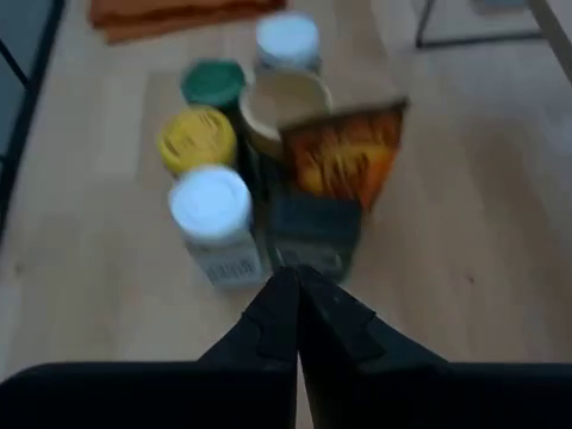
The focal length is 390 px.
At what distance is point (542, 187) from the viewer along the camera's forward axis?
1.128ft

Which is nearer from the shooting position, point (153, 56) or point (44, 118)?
point (44, 118)

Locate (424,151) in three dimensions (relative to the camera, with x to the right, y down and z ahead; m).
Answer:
(0.126, -0.057, 0.363)

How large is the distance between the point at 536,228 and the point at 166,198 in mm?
315

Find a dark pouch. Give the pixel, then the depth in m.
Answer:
(343, 150), 0.252 m

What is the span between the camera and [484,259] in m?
0.32

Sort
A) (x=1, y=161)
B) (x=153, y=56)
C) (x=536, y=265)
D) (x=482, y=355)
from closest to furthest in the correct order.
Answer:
(x=482, y=355), (x=536, y=265), (x=1, y=161), (x=153, y=56)

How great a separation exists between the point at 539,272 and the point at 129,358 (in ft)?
1.05

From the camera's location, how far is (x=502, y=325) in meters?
0.29

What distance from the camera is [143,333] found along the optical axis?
0.29 metres

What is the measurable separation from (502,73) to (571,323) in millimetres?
251

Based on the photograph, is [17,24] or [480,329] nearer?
[480,329]

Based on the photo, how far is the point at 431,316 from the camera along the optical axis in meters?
0.29

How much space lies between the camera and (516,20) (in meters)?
0.44

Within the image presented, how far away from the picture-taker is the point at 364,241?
323 millimetres

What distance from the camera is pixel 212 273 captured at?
0.26 meters

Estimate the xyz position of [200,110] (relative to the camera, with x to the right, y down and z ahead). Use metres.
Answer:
(-0.056, -0.068, 0.249)

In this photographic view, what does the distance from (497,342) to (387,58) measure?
29.3cm
